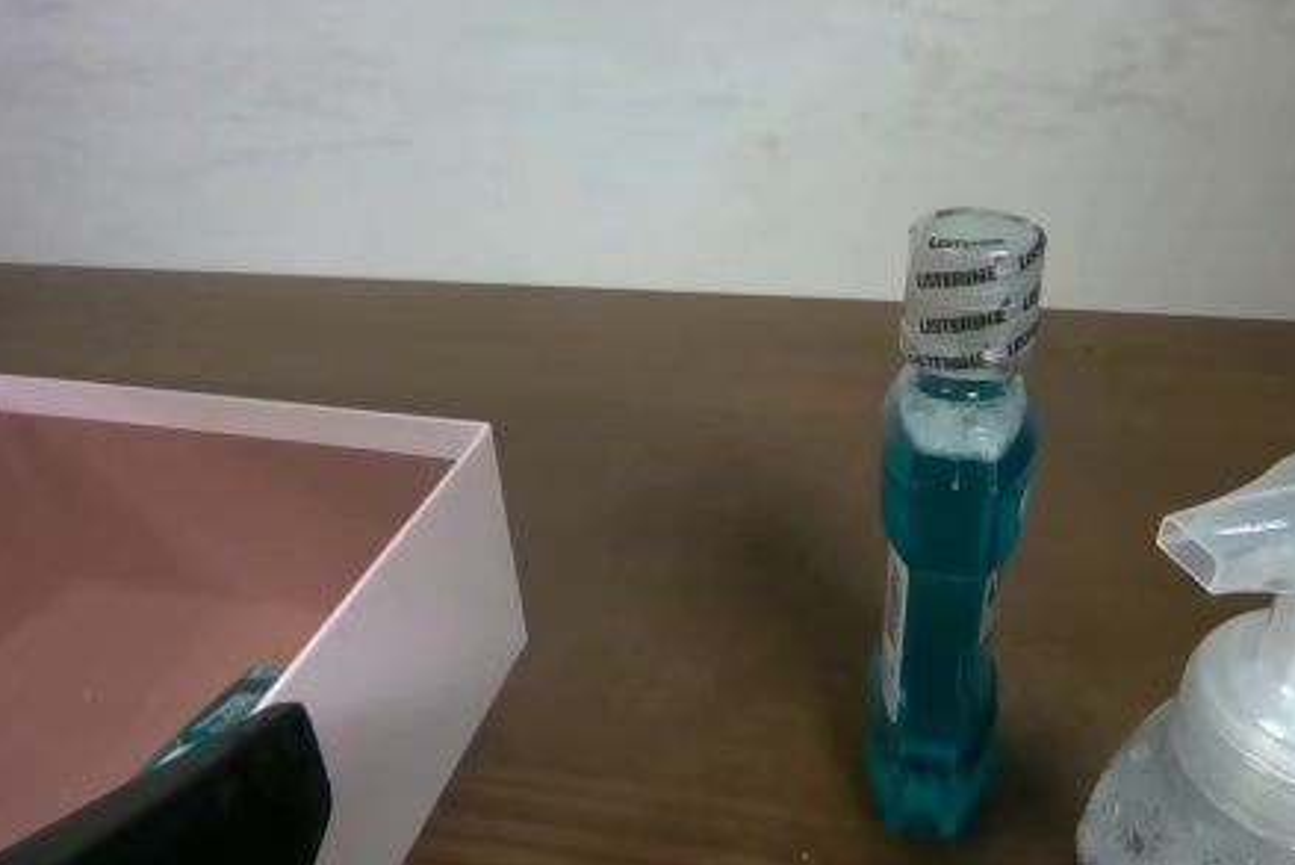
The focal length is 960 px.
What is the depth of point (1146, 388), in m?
0.52
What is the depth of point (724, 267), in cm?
62.3
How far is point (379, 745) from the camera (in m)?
0.25
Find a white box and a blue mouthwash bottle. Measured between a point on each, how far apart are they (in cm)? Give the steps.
White box: pixel (113, 538), depth: about 36.0 cm
Blue mouthwash bottle: pixel (957, 408), depth: about 21.7 cm
Gap across the image: about 29.7 cm
Depth gap = 36.0 - 21.7 = 14.3 cm
Straight-line distance = sqrt(gap across the image^2 + depth gap^2) = sqrt(29.7^2 + 14.3^2) = 33.0 cm
